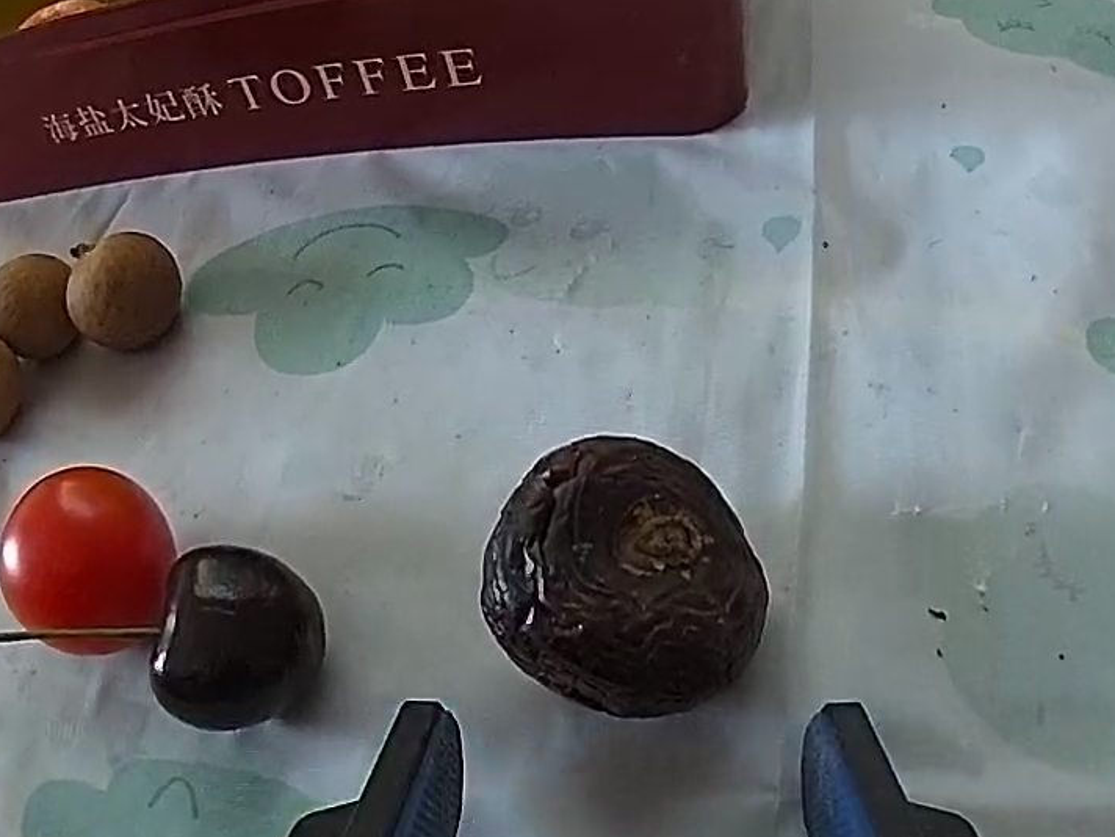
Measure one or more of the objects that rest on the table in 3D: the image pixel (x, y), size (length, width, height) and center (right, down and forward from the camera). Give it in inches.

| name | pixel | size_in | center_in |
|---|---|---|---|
| dark brown dried fruit | [617, 576] | [1.3, 1.3, 1.1] | [0.4, 0.9, 4.9] |
| dark cherry | [240, 643] | [1.0, 0.9, 0.8] | [-1.8, 1.3, 5.3] |

